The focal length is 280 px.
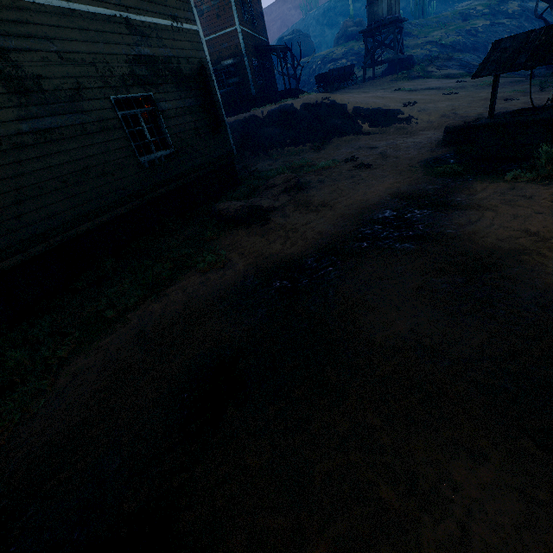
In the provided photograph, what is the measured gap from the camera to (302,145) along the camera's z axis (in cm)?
1459

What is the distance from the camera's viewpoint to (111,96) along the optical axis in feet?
21.9

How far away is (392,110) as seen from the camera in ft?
44.4

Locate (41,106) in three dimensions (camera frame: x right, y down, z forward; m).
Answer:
(-4.66, -3.36, 5.47)

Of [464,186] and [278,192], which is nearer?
[464,186]

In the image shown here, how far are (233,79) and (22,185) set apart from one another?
17932 millimetres

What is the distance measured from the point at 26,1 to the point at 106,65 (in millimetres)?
1526

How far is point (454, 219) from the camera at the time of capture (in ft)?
15.2

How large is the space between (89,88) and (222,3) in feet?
59.6

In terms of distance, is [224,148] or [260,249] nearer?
[260,249]

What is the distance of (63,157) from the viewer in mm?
5840

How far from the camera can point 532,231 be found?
3.83 meters

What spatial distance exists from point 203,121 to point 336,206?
6279 mm

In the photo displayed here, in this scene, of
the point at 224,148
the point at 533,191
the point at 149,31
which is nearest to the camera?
the point at 533,191

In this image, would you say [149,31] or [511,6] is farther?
[511,6]

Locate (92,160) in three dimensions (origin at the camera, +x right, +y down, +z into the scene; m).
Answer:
(-4.24, -2.67, 6.35)

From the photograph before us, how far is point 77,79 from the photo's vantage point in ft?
19.8

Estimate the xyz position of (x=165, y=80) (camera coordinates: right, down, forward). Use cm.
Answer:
(-325, -573, 809)

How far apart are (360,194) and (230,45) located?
64.4 feet

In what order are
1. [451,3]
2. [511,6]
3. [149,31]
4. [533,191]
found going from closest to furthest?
[533,191]
[149,31]
[511,6]
[451,3]

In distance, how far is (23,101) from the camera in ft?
17.1

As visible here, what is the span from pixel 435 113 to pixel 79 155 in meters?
13.7

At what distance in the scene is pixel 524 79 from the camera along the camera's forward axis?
15.6 metres
